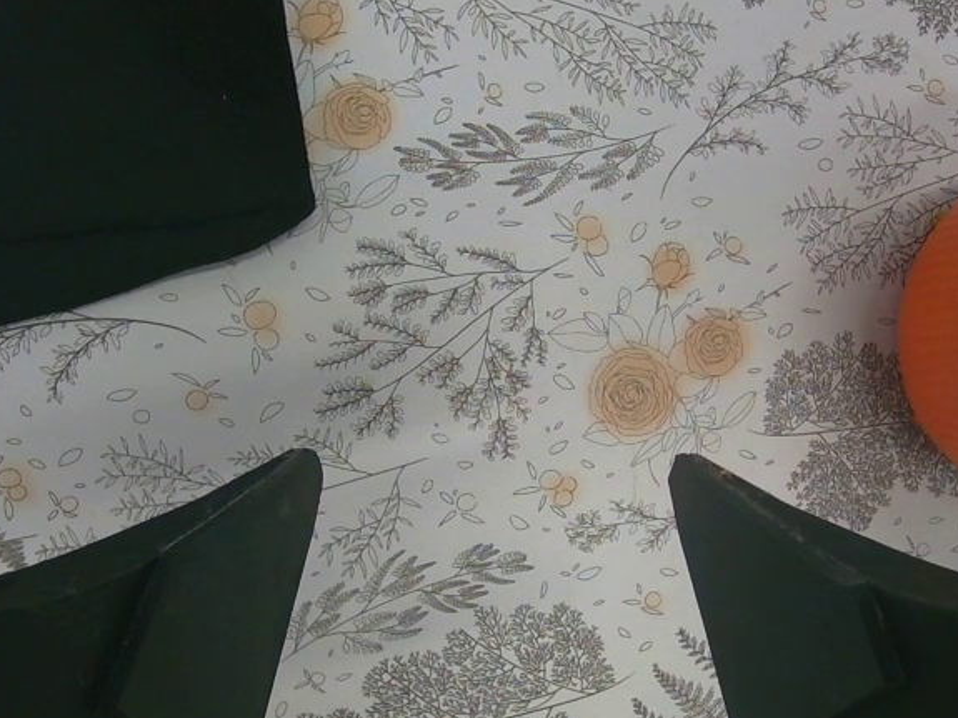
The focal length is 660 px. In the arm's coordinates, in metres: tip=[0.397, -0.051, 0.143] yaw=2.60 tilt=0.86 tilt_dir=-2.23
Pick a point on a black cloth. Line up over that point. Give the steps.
Black cloth: pixel (144, 145)
Going straight down, the gripper lands at: (456, 423)
Gap right in the image ≈ -0.114 m
Gap up in the image ≈ 0.103 m
Image right, in the arm's axes = (cos(yaw), sin(yaw)) = (cos(2.60), sin(2.60)) = (-0.857, 0.516)
Image up, in the arm's axes = (-sin(yaw), cos(yaw)) = (-0.516, -0.857)
Move = gap right × image right + gap up × image up = -0.114 × (-0.857, 0.516) + 0.103 × (-0.516, -0.857) = (0.045, -0.147) m
New position = tip + move = (0.397, -0.051) + (0.045, -0.147) = (0.442, -0.198) m
Length of the move = √(0.045² + (-0.147)²) = 0.154 m
Lined up to begin with (within 0.02 m)? 0.154 ≥ 0.02, so no
